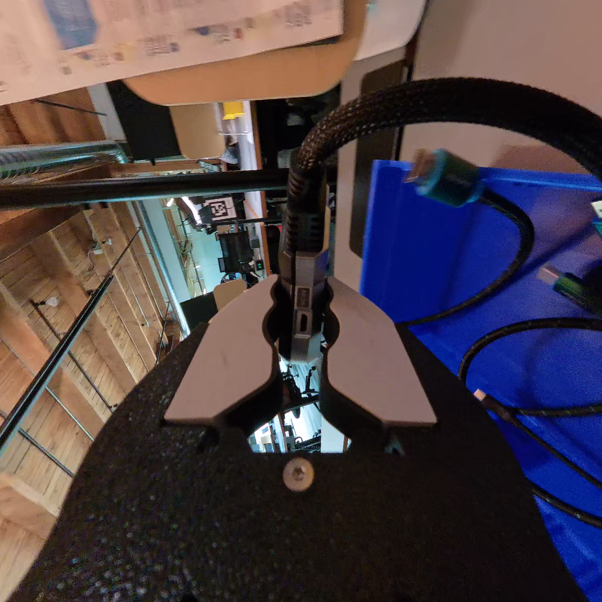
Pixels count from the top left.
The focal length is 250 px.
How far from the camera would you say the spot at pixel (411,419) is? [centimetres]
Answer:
6.2
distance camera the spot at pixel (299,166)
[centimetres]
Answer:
7.7
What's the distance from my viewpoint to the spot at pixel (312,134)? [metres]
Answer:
0.072
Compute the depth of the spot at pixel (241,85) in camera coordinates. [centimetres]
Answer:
23.4
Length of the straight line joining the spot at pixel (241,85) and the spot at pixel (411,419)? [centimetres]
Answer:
29.8
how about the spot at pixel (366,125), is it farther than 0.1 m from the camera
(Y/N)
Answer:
N
